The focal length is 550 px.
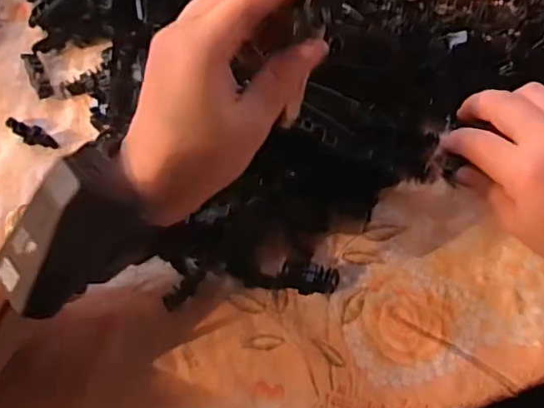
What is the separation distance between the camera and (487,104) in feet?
1.029

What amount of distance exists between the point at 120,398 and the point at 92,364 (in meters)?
0.026

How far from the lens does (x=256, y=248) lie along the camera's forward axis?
1.119ft

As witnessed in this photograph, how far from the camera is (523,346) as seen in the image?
0.318m

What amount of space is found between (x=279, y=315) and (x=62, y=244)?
0.149 metres

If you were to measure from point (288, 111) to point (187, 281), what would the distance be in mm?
121

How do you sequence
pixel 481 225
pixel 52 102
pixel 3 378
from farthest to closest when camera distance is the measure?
pixel 52 102, pixel 481 225, pixel 3 378

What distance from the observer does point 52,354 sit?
1.048ft

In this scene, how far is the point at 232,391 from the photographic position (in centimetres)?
31.7

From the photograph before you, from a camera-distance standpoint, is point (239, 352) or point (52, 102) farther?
point (52, 102)

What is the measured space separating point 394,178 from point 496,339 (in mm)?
118

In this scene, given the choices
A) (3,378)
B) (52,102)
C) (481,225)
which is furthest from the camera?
(52,102)

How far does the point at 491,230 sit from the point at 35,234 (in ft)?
0.865

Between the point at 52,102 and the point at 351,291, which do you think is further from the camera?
the point at 52,102

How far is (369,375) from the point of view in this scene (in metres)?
0.317

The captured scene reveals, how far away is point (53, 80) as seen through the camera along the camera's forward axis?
0.385m

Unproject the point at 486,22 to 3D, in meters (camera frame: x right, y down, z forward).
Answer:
(0.143, -0.122, 0.362)

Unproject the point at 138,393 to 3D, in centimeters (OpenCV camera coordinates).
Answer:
(-7.7, 11.0, 31.8)

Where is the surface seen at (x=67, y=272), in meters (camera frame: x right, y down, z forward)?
(-0.086, 0.029, 0.235)

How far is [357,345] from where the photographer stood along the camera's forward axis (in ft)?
1.056

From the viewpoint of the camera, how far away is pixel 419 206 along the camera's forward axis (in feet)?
1.140

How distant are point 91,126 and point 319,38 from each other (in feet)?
0.586

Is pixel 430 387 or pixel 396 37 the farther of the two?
pixel 396 37
